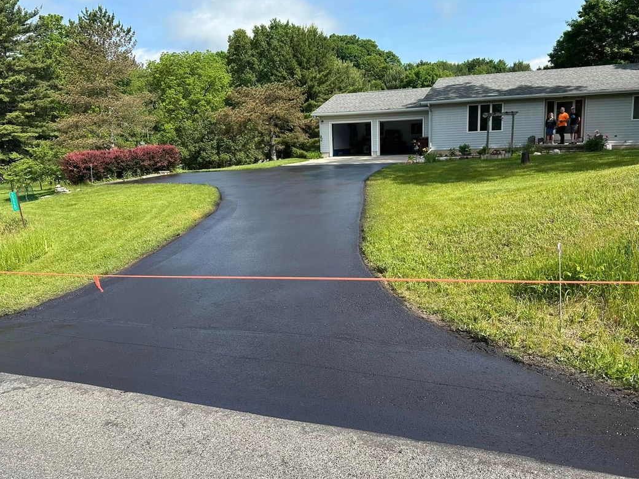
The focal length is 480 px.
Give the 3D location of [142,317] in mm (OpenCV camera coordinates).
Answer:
(-2093, 923, 5831)

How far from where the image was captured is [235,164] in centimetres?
2963

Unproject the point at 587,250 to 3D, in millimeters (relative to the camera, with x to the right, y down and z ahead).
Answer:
(3115, 131, 5542)

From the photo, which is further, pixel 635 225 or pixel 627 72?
pixel 627 72

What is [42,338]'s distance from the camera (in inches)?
217

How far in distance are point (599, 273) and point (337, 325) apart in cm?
283

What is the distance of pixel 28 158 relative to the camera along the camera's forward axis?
106 ft

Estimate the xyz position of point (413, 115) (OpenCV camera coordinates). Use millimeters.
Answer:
(5270, -6951, 26719)

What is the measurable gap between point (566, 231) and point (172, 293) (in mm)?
5405

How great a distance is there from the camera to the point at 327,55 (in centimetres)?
3799

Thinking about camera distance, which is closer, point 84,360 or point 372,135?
point 84,360

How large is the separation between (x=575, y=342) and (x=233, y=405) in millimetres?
2956

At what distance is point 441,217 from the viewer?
8.49m

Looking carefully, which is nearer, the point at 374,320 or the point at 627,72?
the point at 374,320

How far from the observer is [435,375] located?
3939 millimetres

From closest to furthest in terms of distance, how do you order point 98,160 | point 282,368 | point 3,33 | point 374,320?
1. point 282,368
2. point 374,320
3. point 98,160
4. point 3,33

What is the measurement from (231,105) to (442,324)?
36993 mm

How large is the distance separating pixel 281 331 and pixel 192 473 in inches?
87.3

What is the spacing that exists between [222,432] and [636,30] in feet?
124

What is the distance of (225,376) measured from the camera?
419cm

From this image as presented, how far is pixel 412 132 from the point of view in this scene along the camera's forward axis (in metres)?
32.0

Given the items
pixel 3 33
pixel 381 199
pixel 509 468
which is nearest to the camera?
pixel 509 468

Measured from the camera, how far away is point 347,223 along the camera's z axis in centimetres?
960
